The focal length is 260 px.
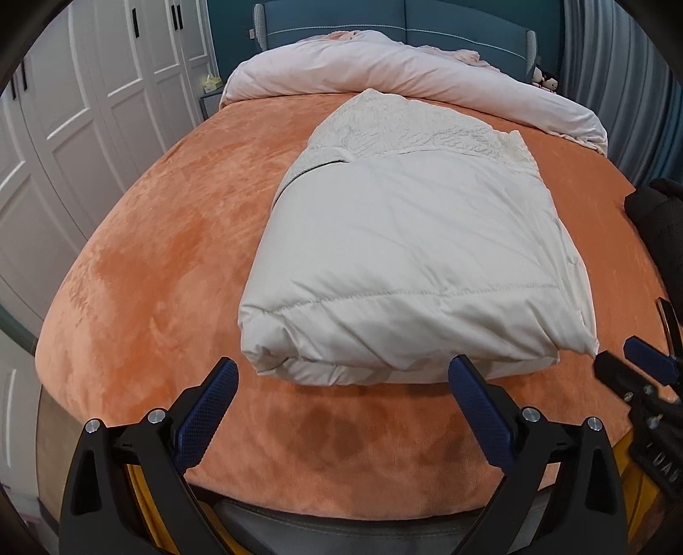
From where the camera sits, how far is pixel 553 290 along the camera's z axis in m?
0.114

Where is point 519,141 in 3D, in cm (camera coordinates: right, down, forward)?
(20.9, -17.4, 22.4)

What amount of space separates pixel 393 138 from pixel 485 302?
165 millimetres

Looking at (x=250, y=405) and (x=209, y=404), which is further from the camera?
(x=250, y=405)

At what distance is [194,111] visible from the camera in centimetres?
130.9

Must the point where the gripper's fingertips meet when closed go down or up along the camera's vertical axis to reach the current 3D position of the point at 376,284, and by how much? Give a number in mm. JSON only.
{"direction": "up", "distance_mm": 37}

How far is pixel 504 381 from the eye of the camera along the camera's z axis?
19.4cm

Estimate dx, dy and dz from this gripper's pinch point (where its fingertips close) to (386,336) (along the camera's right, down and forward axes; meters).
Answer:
(0.021, -0.011, -0.005)

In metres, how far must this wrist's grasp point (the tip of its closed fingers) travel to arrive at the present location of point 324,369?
0.040

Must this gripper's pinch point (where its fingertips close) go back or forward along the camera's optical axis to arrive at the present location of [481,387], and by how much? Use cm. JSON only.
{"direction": "back", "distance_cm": 4.9}

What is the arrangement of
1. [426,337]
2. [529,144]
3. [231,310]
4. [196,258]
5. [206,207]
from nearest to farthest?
[426,337]
[231,310]
[196,258]
[206,207]
[529,144]

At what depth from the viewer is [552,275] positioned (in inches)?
4.68

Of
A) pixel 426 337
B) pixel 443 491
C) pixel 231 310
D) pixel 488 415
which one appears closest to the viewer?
pixel 488 415

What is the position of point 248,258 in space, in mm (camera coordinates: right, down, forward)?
(-109, -34, 290)

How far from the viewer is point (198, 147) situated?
535 mm

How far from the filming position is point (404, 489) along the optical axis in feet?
0.498

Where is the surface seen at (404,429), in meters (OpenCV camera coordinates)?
(0.048, 0.110, 0.181)

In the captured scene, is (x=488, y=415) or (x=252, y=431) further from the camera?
(x=252, y=431)

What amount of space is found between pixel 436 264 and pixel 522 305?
0.169 feet

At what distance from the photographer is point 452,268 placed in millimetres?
123

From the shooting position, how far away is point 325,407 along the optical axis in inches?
7.68

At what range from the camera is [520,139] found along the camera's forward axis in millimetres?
225

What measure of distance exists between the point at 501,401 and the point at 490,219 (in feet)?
0.363

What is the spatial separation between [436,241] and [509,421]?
3.69 inches

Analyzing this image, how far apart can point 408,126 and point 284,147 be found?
0.345 m

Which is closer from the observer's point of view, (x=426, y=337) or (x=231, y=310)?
(x=426, y=337)

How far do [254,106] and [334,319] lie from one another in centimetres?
95.2
